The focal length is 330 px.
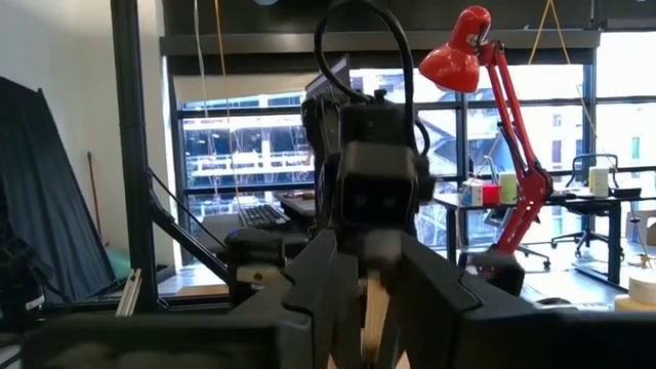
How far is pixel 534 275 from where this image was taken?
9.817 feet

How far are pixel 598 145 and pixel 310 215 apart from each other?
3935mm

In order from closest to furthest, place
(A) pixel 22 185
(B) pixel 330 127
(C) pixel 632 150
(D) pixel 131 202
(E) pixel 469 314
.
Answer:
(E) pixel 469 314
(B) pixel 330 127
(D) pixel 131 202
(A) pixel 22 185
(C) pixel 632 150

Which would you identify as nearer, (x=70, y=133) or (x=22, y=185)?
(x=22, y=185)

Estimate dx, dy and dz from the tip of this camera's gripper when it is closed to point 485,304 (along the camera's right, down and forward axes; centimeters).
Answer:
(1.6, 0.3, -5.0)

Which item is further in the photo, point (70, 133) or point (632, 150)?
point (632, 150)

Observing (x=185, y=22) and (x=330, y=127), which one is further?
(x=185, y=22)

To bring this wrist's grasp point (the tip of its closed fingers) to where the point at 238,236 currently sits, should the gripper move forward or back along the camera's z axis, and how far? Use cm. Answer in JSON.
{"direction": "forward", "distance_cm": 10.7}

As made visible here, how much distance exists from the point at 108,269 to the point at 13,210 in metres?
1.085

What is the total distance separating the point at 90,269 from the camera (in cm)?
295.8

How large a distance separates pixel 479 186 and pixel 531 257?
157.6 cm

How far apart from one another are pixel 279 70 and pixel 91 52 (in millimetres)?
1880

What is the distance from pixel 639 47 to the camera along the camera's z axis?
3.557 metres

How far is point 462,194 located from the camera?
7.832 feet

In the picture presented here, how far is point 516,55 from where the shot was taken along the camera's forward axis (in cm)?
347.1

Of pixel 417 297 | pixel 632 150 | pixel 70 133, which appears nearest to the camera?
pixel 417 297

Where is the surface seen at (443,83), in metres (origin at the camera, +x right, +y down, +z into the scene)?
(0.203, -0.190, 0.622)

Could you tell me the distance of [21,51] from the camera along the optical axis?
9.185ft

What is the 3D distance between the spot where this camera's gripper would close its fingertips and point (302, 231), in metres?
0.978

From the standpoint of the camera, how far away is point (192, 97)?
138.34 inches

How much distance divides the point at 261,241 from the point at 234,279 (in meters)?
0.032

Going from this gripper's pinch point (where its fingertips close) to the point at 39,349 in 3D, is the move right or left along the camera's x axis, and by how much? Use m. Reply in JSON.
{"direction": "left", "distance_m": 0.041}

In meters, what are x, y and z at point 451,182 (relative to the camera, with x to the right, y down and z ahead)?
(1.240, -0.020, 3.535)

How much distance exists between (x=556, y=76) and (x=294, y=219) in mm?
3663

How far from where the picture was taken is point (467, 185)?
92.41 inches

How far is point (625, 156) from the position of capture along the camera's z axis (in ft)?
11.915

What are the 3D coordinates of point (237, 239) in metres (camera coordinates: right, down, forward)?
(-0.063, 0.035, 0.212)
